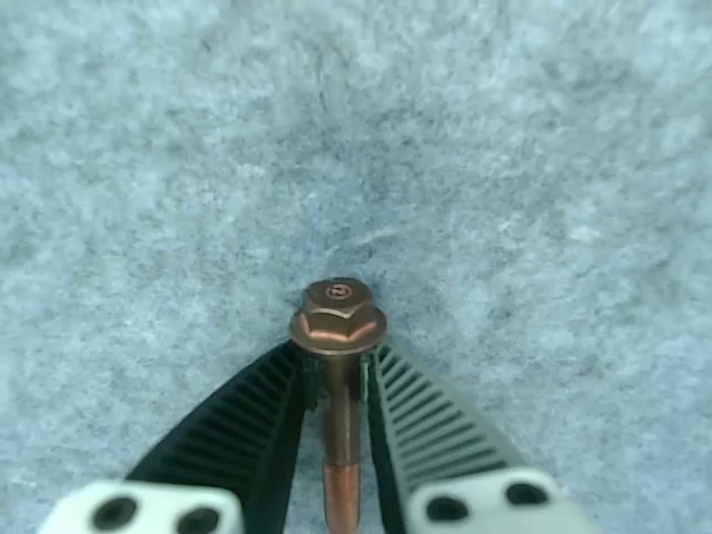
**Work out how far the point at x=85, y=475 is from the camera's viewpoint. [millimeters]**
142 mm.

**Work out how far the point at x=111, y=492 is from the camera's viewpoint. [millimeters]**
74 mm.

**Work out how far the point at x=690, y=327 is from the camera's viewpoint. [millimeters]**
104 mm.

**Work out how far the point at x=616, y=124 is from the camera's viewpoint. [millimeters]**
83 mm.

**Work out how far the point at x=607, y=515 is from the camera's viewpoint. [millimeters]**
138 mm.

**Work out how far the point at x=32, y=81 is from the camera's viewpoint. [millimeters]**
86 mm.

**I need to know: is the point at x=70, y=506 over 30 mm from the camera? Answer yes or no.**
Yes.

